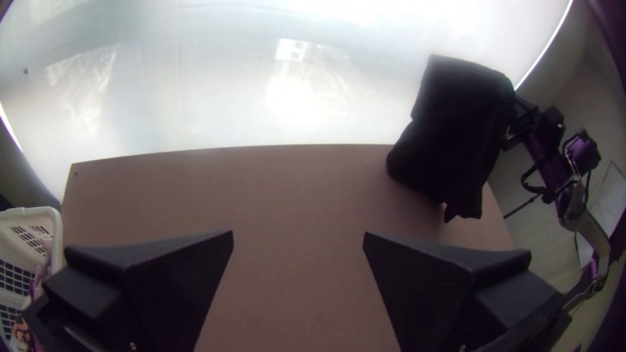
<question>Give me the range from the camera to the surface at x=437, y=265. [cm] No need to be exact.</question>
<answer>Approximately 5 centimeters.</answer>
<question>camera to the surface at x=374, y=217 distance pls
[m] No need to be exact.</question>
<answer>The camera is 0.40 meters from the surface at x=374, y=217.</answer>
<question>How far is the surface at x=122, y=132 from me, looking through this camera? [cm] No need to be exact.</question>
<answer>I'd say 45 centimeters.</answer>
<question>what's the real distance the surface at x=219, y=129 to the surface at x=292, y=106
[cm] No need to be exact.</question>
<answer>They're about 19 centimeters apart.</answer>
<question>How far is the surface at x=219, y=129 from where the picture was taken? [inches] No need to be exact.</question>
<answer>The surface at x=219, y=129 sits about 21 inches away.</answer>
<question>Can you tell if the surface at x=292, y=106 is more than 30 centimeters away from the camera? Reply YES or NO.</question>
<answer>YES</answer>
